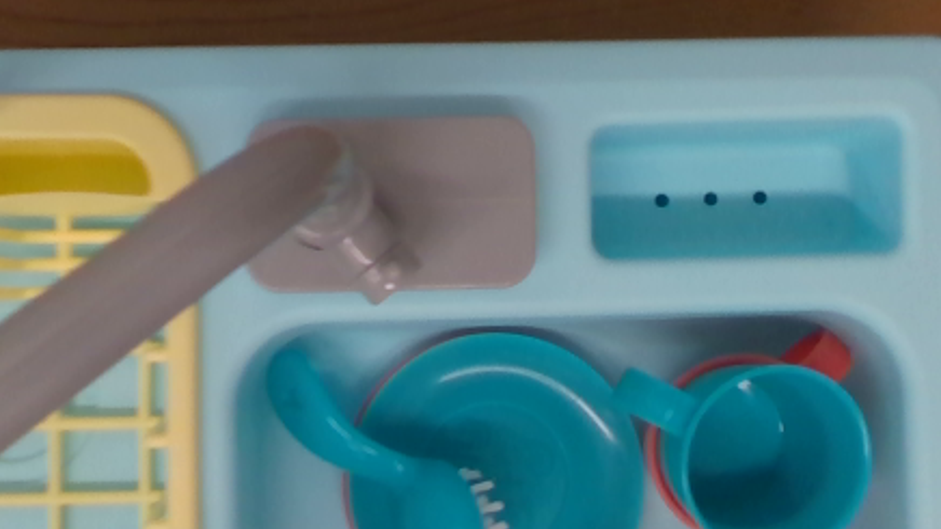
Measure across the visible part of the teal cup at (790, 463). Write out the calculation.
Actual size ≈ 6.0 cm
Opposite edges: (663, 463), (870, 463)
Size in the image = 870 - 663 = 207 px
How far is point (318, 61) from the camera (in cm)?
38.6
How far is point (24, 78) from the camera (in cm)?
39.3
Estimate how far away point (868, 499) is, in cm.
41.7
